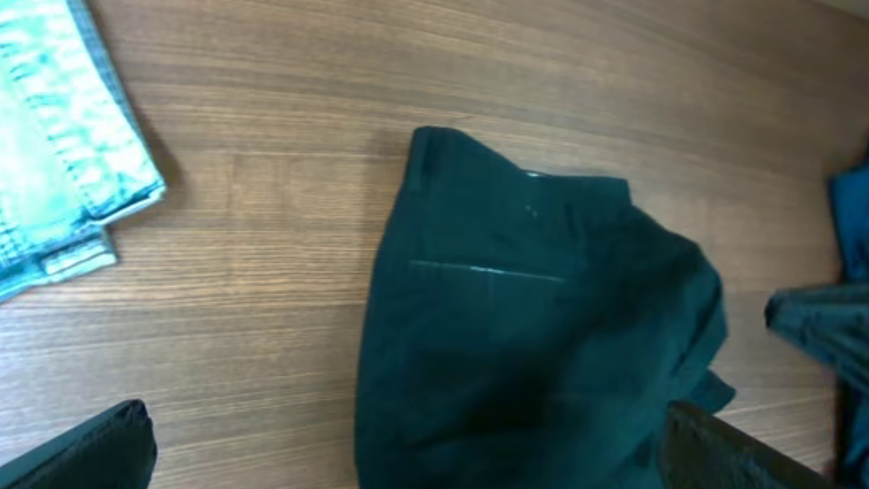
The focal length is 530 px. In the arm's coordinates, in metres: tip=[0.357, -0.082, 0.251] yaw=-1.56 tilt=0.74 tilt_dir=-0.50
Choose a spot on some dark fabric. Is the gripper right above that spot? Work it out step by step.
Dark fabric: pixel (544, 330)
Going straight down, the gripper lands at: (239, 356)
Gap right in the image ≈ 0.235 m
Gap up in the image ≈ 0.020 m
Image right, in the arm's axes = (cos(yaw), sin(yaw)) = (cos(-1.56), sin(-1.56)) = (0.011, -1.000)
Image up, in the arm's axes = (-sin(yaw), cos(yaw)) = (1.000, 0.011)
Move = gap right * image right + gap up * image up = 0.235 * (0.011, -1.000) + 0.020 * (1.000, 0.011) = (0.023, -0.235) m
Goal = tip + move = (0.357, -0.082) + (0.023, -0.235) = (0.380, -0.317) m
Distance to move = sqrt(0.023^2 + (-0.235)^2) = 0.236 m
Lined up (within 0.02 m)? 0.236 >= 0.02, so no
